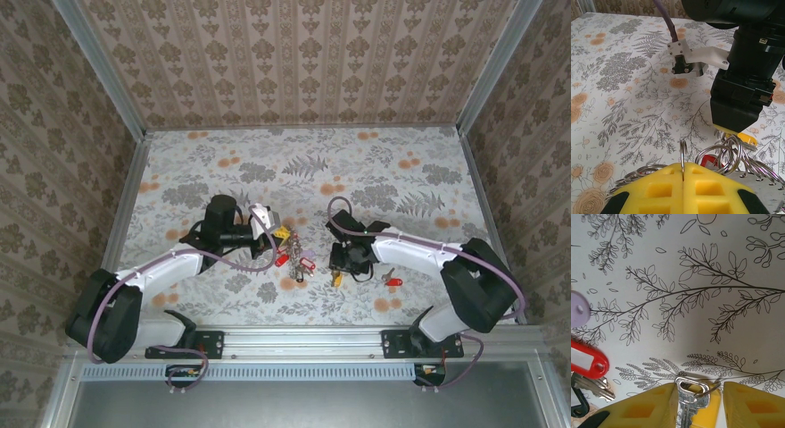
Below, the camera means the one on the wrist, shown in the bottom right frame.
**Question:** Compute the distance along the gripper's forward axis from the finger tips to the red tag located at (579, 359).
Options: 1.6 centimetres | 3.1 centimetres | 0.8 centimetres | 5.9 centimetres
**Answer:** 3.1 centimetres

